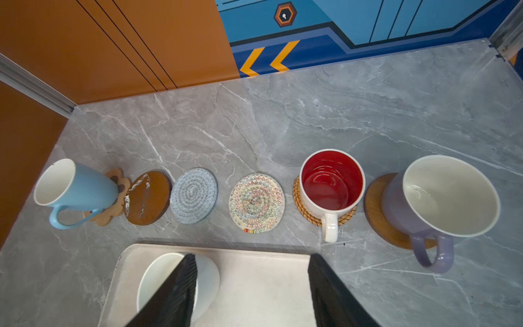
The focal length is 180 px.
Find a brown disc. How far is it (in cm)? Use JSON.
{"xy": [146, 199], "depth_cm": 39.1}
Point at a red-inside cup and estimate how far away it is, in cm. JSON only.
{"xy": [331, 176], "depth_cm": 32.2}
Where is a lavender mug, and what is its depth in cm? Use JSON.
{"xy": [440, 200], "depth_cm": 26.1}
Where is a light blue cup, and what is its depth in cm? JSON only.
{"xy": [71, 186], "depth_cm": 32.3}
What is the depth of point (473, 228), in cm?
19.4
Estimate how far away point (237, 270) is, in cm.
30.6
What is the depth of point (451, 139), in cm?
31.8
